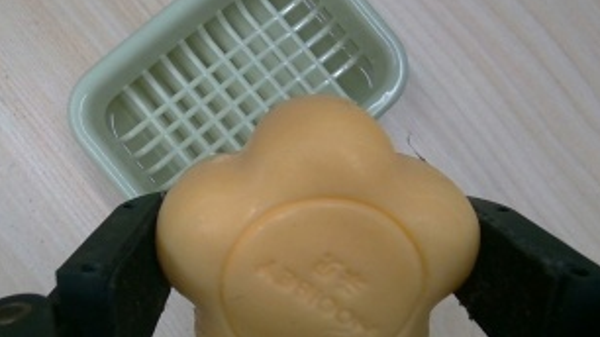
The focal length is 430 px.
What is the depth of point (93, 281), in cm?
6.4
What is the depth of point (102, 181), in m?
0.194
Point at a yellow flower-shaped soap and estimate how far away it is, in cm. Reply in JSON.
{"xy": [316, 230], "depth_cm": 7.0}
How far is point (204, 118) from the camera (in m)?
0.183
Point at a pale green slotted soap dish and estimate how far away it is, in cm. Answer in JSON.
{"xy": [273, 34], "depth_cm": 18.4}
